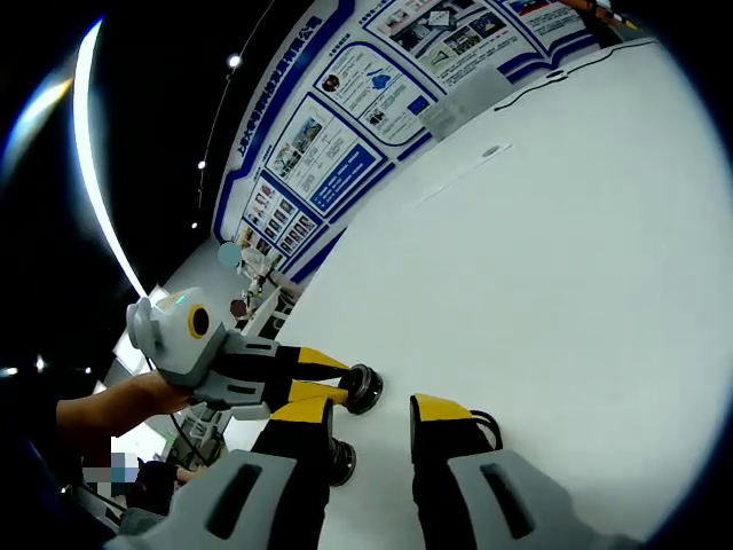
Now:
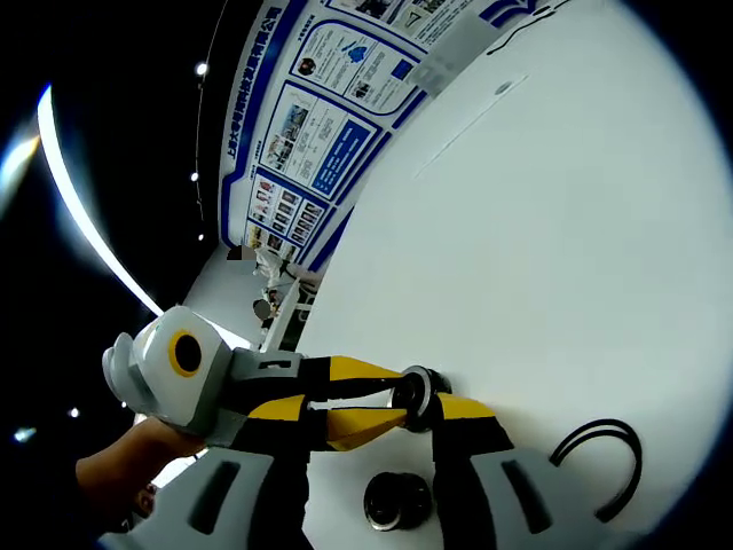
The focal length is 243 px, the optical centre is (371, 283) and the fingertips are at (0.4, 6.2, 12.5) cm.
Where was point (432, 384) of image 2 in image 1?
[370, 378]
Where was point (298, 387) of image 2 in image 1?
[275, 365]
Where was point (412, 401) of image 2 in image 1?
[352, 386]
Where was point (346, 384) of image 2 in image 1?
[309, 367]
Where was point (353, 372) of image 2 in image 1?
[315, 360]
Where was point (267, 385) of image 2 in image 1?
[252, 360]
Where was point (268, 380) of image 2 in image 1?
[253, 357]
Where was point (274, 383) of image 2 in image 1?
[258, 359]
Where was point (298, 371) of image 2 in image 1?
[275, 353]
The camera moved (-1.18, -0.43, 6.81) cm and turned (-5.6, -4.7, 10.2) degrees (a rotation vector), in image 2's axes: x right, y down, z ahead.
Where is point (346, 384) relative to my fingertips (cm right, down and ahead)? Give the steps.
Same point in image 1: (309, 367)
Lens distortion: small
With the camera's turn undone = (309, 367) rotated by (5.6, 4.7, -10.2) degrees = (344, 348)
Parallax in y = 348 - 384 = -36 px
Pixels from centre = 348 - 283 = 65 px
Depth = (focal length * move down - pixels from centre * move ahead) / parallax = (243 * (-0.43) - 65 * 6.81) / (-36) = (-104.49 - 442.65) / (-36) = -547.14 / (-36) = 15.2 cm
Right of the camera ~ -1.7 cm
Down from the camera ~ 6.7 cm
Offset = (right, down, depth) - fingertips = (-1.7, 6.7, 15.2) - (0.4, 6.2, 12.5) = (-2.1, 0.5, 2.7) cm
Between the fingers? no
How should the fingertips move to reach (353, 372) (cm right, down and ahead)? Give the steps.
Same point in image 1: (315, 360)
Lens distortion: small
With the camera's turn undone = (315, 360) rotated by (5.6, 4.7, -10.2) degrees = (349, 340)
Parallax in y = 340 - 372 = -32 px
Pixels from centre = 340 - 283 = 57 px
Depth = (focal length * move down - pixels from centre * move ahead) / parallax = (243 * (-0.43) - 57 * 6.81) / (-32) = (-104.49 - 388.17) / (-32) = -492.66 / (-32) = 15.4 cm
Right of the camera ~ -1.2 cm
Down from the camera ~ 5.9 cm
Offset = (right, down, depth) - fingertips = (-1.2, 5.9, 15.4) - (0.4, 6.2, 12.5) = (-1.6, -0.3, 2.9) cm
Between the fingers? no
